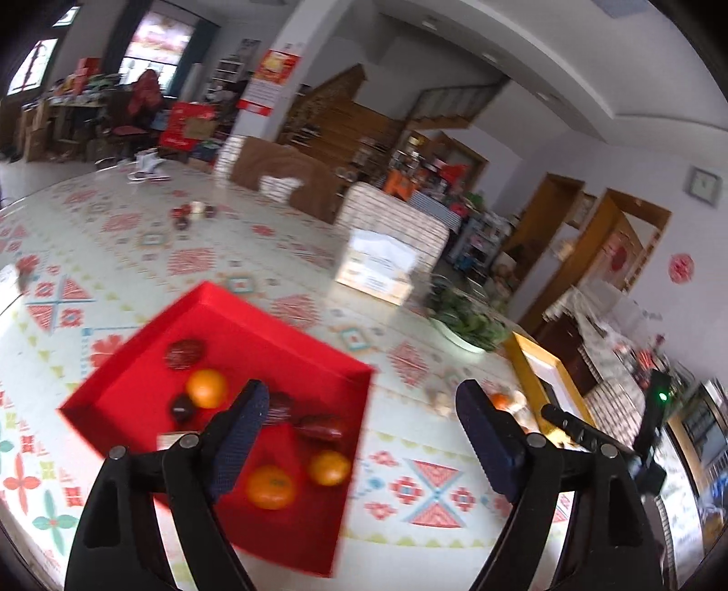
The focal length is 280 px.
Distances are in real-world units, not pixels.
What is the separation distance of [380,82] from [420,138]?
8.452 ft

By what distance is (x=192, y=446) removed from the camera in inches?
2.60

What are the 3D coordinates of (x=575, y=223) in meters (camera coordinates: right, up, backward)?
(2.360, 0.927, -2.352)

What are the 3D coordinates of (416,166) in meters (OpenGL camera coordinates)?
(0.581, 1.544, -2.762)

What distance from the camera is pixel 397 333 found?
471mm

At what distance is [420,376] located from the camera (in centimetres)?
40.5

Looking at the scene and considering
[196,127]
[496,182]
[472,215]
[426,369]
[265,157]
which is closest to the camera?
[426,369]

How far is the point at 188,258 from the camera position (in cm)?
36.2

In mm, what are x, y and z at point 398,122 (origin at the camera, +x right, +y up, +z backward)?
(577, 3033, -3850)

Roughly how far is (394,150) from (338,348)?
9.694ft

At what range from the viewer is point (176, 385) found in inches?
8.33

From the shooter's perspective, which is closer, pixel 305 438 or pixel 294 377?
pixel 305 438

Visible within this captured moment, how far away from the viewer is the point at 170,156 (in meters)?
1.889

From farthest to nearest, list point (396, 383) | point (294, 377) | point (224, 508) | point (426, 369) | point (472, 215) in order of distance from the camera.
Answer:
point (472, 215), point (426, 369), point (396, 383), point (294, 377), point (224, 508)

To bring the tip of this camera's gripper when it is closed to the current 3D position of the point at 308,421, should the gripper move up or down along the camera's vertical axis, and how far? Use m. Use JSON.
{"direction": "down", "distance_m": 0.069}

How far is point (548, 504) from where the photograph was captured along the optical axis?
0.046 m

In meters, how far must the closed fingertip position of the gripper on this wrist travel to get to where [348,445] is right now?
0.152

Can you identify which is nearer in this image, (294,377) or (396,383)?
(294,377)

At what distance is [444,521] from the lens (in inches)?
8.61

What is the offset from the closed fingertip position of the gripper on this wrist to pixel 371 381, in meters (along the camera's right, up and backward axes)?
(0.009, -0.048, -0.173)

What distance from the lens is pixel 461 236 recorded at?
3.958 m

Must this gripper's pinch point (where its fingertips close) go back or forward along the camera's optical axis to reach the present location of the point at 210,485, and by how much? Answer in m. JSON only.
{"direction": "back", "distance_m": 0.072}

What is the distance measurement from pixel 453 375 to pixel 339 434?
27.3 centimetres

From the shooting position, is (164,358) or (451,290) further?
(451,290)

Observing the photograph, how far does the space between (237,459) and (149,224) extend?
487mm

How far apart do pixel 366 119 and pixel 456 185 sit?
1.935 m

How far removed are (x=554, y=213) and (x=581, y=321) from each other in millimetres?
2248
